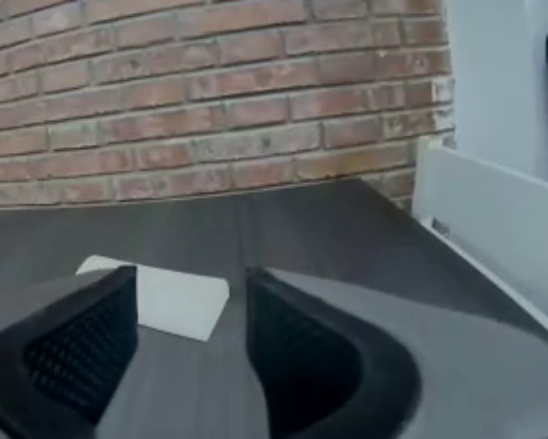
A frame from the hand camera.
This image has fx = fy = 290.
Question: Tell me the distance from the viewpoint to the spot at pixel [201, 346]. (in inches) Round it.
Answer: I'd estimate 10 inches.

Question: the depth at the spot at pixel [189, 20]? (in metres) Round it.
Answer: 0.41 metres, roughly.

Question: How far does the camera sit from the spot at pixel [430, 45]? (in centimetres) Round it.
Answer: Close to 51 centimetres.

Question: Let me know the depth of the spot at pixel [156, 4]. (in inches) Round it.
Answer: It's about 15 inches away.

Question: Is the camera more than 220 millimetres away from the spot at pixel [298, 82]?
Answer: yes

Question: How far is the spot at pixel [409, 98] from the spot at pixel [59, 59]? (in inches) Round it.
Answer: Just about 27 inches.

